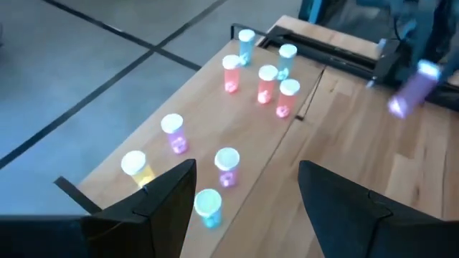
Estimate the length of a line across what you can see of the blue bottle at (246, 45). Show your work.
Actual size ≈ 6.3 cm
Endpoints: (246, 29), (246, 64)
Size in the image = 64 - 29 = 35 px
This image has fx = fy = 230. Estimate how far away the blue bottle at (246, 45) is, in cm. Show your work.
Distance = focal length × actual size / size in the image = 230 × 6.3 / 35 = 41.4 cm
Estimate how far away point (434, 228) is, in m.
0.04
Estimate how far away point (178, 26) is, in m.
2.32
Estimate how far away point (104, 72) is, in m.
1.92
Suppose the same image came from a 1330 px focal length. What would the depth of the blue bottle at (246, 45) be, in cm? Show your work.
Distance = focal length × actual size / size in the image = 1330 × 6.3 / 35 = 239.4 cm
